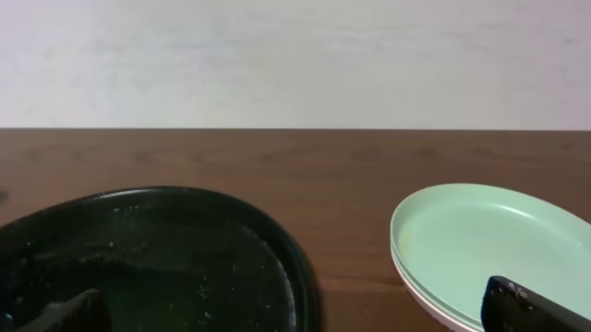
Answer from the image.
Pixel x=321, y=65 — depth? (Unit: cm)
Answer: 57.1 cm
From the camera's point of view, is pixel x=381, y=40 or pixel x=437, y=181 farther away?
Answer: pixel x=381, y=40
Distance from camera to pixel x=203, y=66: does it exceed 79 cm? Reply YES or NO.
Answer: NO
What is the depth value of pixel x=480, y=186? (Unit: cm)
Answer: 39.2 cm
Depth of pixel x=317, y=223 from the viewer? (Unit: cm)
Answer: 40.2 cm
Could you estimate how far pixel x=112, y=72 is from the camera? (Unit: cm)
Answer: 61.3 cm
